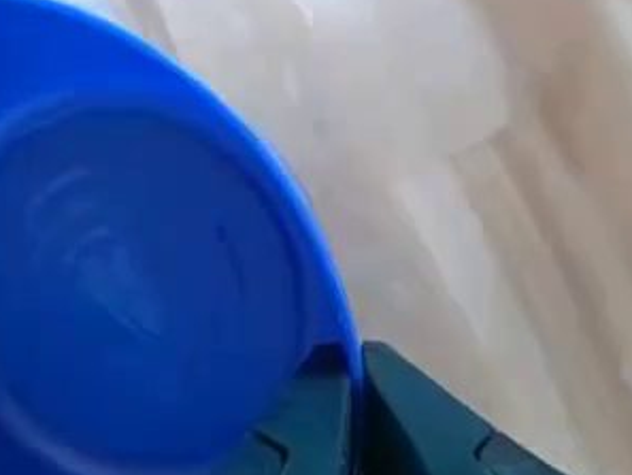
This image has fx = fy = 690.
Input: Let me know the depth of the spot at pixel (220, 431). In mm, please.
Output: It's about 132 millimeters away.
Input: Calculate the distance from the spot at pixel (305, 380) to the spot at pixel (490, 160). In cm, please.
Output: It's about 11.7 centimeters.
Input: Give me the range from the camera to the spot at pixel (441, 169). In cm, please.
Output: Roughly 18.5 centimeters from the viewpoint.
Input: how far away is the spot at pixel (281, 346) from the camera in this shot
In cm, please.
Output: Close to 12.9 centimeters.
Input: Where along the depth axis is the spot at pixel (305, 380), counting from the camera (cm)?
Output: About 8.8 centimeters from the camera.
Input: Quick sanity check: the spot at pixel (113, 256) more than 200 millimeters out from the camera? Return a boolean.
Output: false
